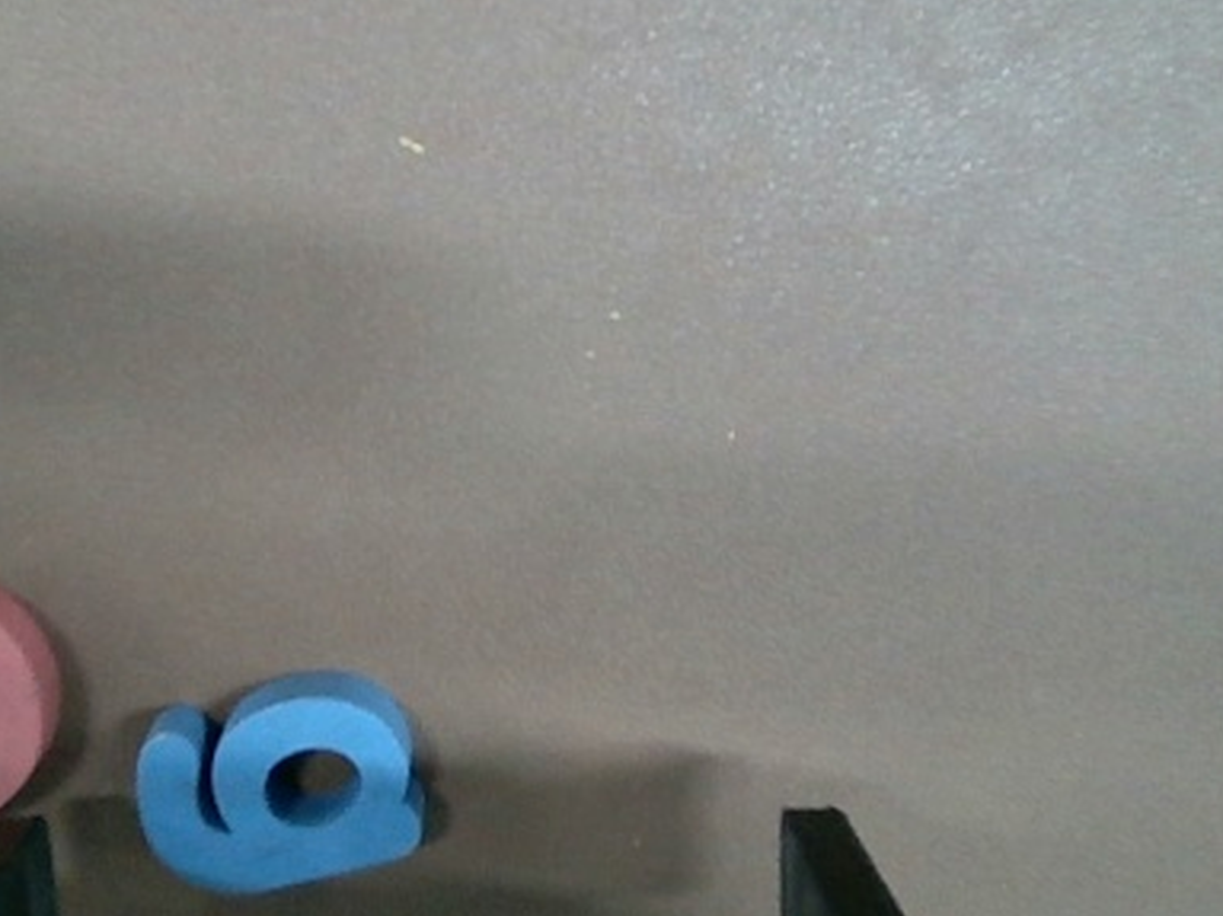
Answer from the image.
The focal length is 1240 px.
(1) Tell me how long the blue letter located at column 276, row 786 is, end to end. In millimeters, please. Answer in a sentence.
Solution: The overall length of the blue letter located at column 276, row 786 works out to 34mm.
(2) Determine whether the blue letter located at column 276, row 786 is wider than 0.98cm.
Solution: Yes
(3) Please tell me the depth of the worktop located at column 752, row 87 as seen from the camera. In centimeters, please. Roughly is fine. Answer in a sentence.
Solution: Along the camera's viewing axis, the worktop located at column 752, row 87 is 15cm out.
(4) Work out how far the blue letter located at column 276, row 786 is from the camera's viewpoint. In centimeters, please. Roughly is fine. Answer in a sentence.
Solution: The blue letter located at column 276, row 786 has a depth from the camera of 15cm.
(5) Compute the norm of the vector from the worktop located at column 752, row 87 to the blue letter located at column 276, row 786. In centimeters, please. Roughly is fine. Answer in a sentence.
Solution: In the real scene, the worktop located at column 752, row 87 and the blue letter located at column 276, row 786 are separated by 10cm, point to point.
